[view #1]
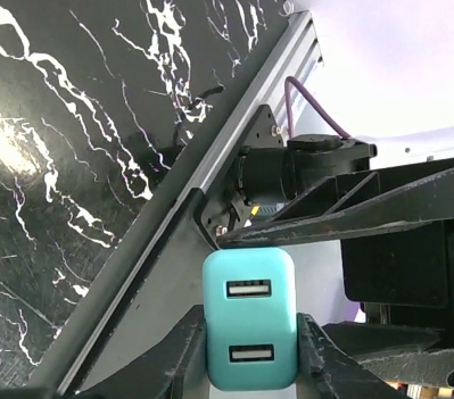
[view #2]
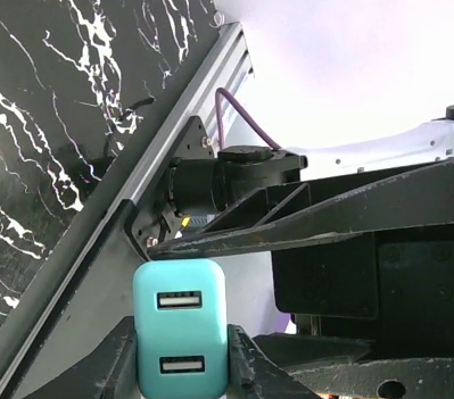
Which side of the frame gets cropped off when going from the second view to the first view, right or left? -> right
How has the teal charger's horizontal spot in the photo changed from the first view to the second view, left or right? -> left
